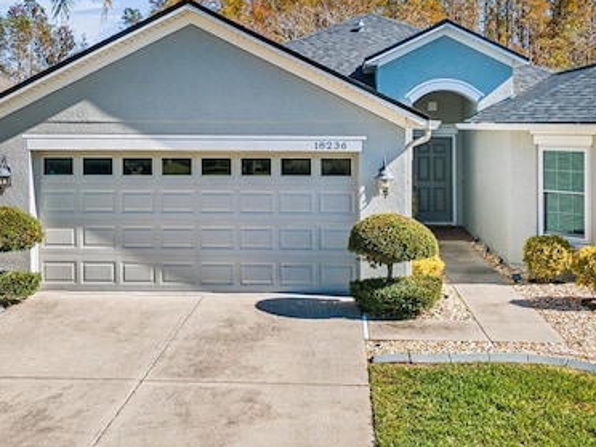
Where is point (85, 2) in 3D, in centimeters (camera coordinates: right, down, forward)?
(-349, -363, 1013)

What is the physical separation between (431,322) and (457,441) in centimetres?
385

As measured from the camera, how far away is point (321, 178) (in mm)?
11370

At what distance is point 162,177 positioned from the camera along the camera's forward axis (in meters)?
11.5

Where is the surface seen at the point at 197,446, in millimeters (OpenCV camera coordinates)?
(-951, 2100, 6294)

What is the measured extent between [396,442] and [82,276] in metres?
7.47

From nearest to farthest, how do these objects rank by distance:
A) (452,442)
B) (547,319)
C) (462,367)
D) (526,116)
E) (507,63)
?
(452,442), (462,367), (547,319), (526,116), (507,63)

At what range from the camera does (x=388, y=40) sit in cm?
1943

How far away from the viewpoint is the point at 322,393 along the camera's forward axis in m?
7.43

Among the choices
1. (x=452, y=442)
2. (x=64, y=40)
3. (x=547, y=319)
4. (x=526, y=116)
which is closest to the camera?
(x=452, y=442)

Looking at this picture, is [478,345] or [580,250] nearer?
[478,345]

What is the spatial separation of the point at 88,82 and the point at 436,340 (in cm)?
731

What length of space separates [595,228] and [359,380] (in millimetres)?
6879

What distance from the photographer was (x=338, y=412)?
6.93 metres

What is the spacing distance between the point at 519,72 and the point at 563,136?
686 cm

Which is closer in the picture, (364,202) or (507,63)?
(364,202)

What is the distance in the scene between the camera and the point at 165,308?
1077 cm

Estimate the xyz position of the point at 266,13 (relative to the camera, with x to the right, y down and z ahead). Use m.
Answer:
(-2.12, -14.26, 41.86)

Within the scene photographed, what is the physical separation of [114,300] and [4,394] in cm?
382

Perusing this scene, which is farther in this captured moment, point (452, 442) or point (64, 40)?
point (64, 40)

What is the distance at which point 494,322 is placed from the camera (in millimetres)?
9906

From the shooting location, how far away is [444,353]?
8571 millimetres

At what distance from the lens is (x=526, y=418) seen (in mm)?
6578
